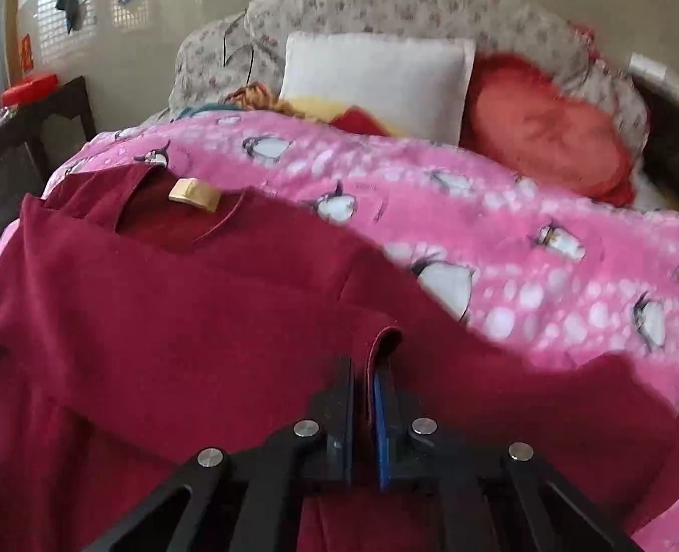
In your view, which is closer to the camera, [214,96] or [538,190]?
[538,190]

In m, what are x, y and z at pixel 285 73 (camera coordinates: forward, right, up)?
(0.580, -0.127, 0.453)

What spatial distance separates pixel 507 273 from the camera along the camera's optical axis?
0.19 m

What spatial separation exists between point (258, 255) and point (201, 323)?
2.44 inches

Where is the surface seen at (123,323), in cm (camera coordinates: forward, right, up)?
(13.8, -11.8, -2.4)

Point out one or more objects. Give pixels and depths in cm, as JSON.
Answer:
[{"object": "yellow label", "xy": [194, 193], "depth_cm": 22.3}, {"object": "red cushion", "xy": [545, 133], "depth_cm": 45.6}, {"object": "dark red garment", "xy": [163, 314], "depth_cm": 14.2}, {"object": "white pillow", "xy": [379, 78], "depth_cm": 49.9}]

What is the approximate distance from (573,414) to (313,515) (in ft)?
0.43

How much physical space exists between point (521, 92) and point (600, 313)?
57.0cm

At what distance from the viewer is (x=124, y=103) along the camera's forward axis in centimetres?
106.1

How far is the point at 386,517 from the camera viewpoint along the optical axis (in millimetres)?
90

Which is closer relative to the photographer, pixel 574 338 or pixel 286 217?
pixel 574 338

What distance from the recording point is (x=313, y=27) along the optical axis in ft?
1.83

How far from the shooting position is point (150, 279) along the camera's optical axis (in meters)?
0.15

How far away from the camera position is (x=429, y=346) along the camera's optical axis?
146 mm

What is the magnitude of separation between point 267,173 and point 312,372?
0.21m

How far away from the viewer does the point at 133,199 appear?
214mm

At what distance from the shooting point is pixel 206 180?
0.853 ft

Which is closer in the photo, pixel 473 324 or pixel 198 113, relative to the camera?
pixel 473 324
